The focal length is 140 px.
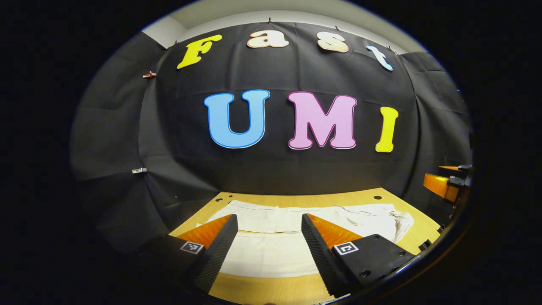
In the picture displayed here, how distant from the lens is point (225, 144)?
0.631 meters

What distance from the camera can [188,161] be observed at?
27.34 inches

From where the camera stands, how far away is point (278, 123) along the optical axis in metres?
0.595

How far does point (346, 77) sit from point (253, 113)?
0.518m

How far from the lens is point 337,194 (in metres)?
0.725

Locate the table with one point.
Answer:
(406,237)

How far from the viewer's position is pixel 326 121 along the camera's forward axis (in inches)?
22.26

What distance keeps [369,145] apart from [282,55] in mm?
688

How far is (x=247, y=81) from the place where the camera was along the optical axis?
0.551 metres

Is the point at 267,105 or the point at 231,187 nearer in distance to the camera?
the point at 267,105

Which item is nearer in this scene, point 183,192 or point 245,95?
point 245,95

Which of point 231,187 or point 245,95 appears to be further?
point 231,187

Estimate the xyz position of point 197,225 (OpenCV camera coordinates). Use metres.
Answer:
(-0.308, 0.335, 0.435)

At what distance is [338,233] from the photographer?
0.094m

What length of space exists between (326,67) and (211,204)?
1009mm

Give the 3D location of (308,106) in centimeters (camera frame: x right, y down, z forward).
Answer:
(16.9, -24.7, 55.5)

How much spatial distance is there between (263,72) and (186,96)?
1.452 ft

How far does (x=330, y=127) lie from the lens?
0.572 meters
